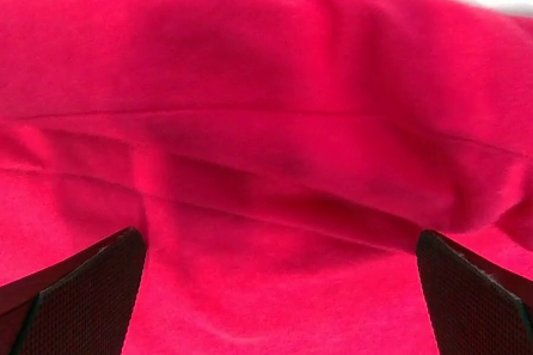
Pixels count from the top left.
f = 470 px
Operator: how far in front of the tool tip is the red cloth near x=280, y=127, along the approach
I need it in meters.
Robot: Approx. 0.005 meters.
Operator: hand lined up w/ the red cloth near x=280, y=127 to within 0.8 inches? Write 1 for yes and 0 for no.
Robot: 0
